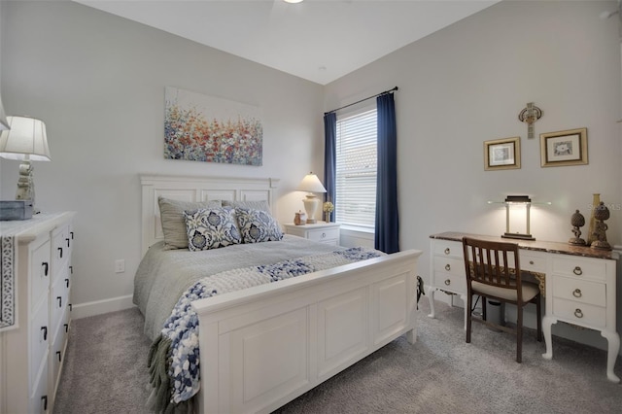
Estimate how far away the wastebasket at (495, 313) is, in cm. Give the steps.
Endpoints: (496, 300), (495, 331)
True size ≈ 25.5 cm
Size in the image = sqrt((496 - 495)^2 + (331 - 300)^2) = 31 px
Focal length ≈ 280 px
Depth = focal length * true size / size in the image = 280 * 25.5 / 31 = 230.3 cm
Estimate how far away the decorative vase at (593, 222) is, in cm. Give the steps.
Endpoints: (597, 193), (590, 244)
True size ≈ 37.0 cm
Size in the image = sqrt((597 - 590)^2 + (244 - 193)^2) = 51 px
Depth = focal length * true size / size in the image = 280 * 37.0 / 51 = 203.1 cm
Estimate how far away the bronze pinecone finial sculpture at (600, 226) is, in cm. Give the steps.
Endpoints: (600, 202), (600, 249)
True size ≈ 32.2 cm
Size in the image = 249 - 202 = 47 px
Depth = focal length * true size / size in the image = 280 * 32.2 / 47 = 191.8 cm
